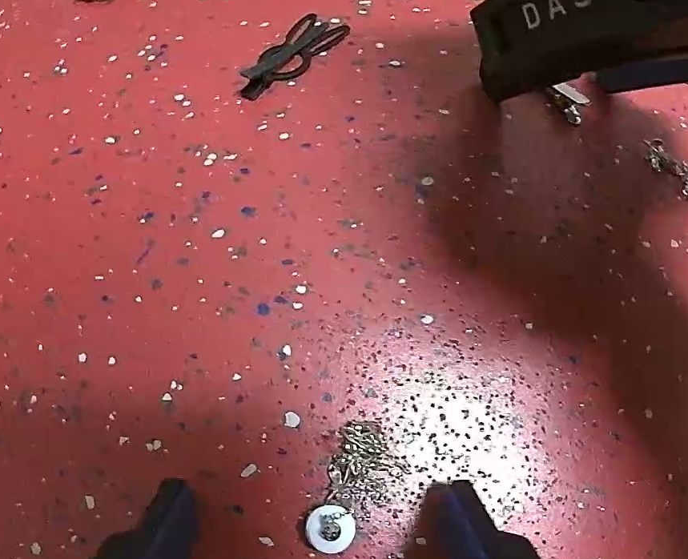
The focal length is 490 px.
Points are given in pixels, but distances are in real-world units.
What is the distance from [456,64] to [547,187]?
0.063 m

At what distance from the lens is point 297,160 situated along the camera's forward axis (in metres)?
0.159

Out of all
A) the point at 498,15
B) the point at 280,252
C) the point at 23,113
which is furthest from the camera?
the point at 23,113

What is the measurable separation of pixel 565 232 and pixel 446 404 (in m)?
0.074

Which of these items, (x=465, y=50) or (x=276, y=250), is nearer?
(x=276, y=250)

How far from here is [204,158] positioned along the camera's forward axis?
0.520 ft

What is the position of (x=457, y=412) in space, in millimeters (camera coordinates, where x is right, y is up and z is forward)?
(32, -36, 130)

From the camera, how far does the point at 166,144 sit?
0.527 feet

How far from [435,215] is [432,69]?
0.069 metres

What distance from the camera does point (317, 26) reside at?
0.612ft

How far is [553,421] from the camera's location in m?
0.130

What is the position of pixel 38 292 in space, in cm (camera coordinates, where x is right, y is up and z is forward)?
(-9.7, -0.1, 13.7)

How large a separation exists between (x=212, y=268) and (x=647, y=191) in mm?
163

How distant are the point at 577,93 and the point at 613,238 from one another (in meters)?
0.063

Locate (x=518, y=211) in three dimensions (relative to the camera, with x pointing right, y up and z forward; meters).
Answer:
(0.058, 0.024, 0.157)

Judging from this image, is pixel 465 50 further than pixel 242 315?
Yes

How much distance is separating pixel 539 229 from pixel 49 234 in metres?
0.163

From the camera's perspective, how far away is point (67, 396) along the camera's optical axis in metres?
0.125

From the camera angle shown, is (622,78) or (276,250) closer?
(276,250)

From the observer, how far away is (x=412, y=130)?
168mm

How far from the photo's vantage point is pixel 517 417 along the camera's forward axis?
130 millimetres

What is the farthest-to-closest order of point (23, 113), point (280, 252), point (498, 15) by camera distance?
point (23, 113) → point (280, 252) → point (498, 15)

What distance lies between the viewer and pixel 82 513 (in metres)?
0.112
